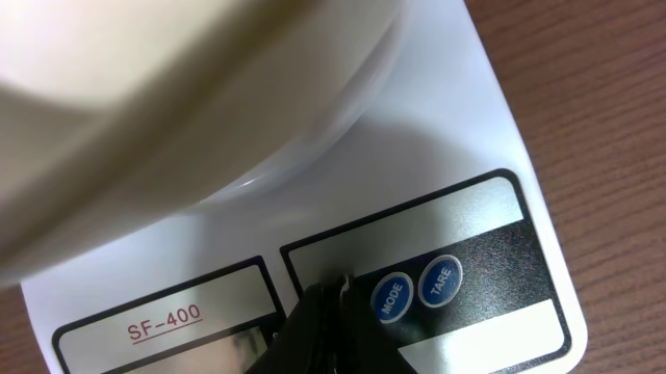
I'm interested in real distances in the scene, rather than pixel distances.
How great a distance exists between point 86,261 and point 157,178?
1.33 inches

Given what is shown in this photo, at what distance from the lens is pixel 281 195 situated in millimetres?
95

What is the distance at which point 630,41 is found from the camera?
11.0 centimetres

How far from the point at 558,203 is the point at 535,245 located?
26 millimetres

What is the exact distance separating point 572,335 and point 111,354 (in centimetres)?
13.2

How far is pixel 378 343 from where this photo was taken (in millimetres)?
65

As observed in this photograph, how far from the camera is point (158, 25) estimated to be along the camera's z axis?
0.10 metres

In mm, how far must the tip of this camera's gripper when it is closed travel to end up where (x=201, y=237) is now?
42

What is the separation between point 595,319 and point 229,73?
135 mm

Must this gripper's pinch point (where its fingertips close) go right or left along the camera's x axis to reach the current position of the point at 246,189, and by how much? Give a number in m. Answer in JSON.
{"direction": "left", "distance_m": 0.024}

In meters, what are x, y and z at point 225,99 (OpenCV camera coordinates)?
(-0.031, -0.025, 0.095)

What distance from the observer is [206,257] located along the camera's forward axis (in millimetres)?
96

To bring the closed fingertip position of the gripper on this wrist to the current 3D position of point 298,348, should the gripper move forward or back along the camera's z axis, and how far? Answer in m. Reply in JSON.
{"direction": "back", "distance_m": 0.032}

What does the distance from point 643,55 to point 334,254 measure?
119 mm

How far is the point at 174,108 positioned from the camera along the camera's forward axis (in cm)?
9.6

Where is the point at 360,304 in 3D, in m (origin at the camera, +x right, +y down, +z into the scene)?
(0.006, 0.029, 0.082)

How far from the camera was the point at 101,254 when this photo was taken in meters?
0.10

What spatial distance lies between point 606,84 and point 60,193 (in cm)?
17.1

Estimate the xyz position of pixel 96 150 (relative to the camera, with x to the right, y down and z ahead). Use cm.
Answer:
(-6.9, -1.1, 9.6)

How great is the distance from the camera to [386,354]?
0.200ft

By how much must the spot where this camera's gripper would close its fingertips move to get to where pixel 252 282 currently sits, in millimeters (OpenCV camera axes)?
(-23, -7, 0)

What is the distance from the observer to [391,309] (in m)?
0.09
